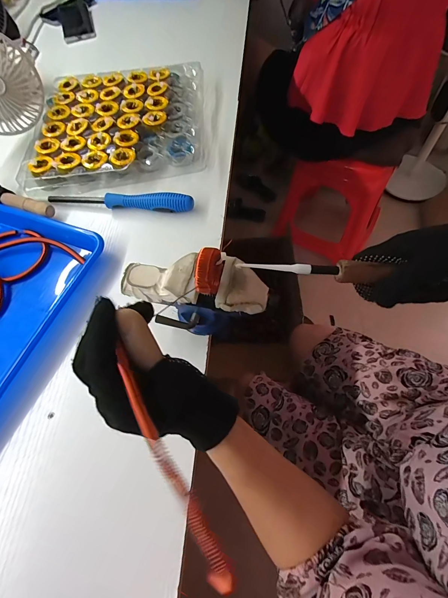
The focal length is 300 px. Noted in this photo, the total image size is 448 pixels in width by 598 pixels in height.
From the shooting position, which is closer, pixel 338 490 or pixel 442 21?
pixel 338 490

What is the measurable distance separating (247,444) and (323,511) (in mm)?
94

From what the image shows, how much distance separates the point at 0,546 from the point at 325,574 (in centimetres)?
29.7

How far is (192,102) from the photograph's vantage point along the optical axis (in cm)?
54.5

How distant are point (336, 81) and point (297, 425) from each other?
2.687ft

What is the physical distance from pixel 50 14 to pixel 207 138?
0.724 metres

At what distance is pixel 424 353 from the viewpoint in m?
1.152

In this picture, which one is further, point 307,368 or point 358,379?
point 307,368

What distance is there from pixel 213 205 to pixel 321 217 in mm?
1074

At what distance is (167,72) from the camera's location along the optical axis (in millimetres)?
574

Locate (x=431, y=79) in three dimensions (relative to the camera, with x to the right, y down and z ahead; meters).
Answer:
(0.612, -0.648, 0.889)

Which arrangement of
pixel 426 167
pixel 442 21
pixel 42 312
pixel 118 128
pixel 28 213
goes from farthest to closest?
1. pixel 426 167
2. pixel 442 21
3. pixel 118 128
4. pixel 28 213
5. pixel 42 312

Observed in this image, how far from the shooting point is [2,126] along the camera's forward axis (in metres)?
0.534

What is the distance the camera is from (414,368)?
0.521 m

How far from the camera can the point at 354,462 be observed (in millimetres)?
428

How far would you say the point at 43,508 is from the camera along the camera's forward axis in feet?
1.002

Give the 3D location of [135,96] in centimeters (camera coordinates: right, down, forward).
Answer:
(-16.2, -37.1, 55.3)

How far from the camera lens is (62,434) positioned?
1.098 ft

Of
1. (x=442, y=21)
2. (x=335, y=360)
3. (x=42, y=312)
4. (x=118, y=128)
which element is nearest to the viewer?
(x=42, y=312)

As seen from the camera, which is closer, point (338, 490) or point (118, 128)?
point (338, 490)

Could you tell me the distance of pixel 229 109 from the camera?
56.8cm

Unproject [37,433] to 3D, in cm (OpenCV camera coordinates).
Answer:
(-20.7, 14.9, 33.3)

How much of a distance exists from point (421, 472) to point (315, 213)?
50.55 inches
